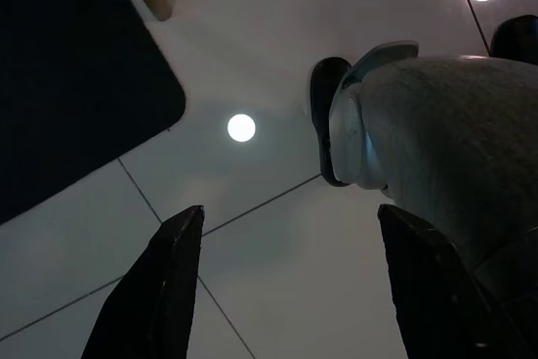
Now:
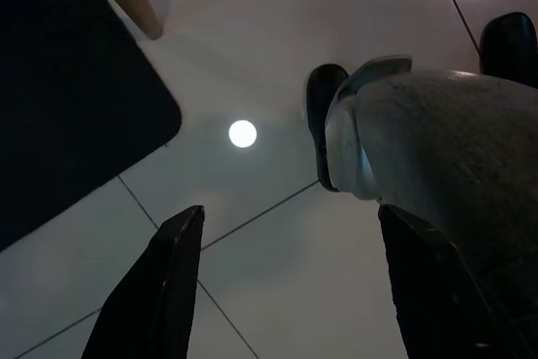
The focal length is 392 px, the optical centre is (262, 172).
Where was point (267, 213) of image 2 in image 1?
[266, 205]
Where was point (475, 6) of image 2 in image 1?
[488, 6]
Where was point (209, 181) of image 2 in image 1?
[210, 169]
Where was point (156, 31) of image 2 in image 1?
[165, 12]
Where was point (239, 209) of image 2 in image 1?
[239, 199]
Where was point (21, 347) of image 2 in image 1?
[11, 327]
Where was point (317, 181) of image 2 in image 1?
[320, 175]
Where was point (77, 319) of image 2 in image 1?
[69, 302]
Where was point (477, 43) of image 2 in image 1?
[488, 43]
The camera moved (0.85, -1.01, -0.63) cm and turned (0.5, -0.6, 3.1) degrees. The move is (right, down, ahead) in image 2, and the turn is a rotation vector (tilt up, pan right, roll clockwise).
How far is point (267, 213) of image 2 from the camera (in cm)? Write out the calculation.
Same point in image 1: (266, 205)
Lens distortion: small
Corrected for the turn = (266, 205) rotated by (-0.5, 0.6, -3.1) degrees = (272, 208)
Parallax in x = 272 - 267 = 5 px, too small to triangulate
Depth ≈ 65.2 cm
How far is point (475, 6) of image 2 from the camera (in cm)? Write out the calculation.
Same point in image 1: (488, 6)
Lens distortion: small
Corrected for the turn = (488, 6) rotated by (-0.5, 0.6, -3.1) degrees = (483, -3)
Parallax in y = -3 - 6 = -9 px, too small to triangulate
Depth ≈ 56.9 cm
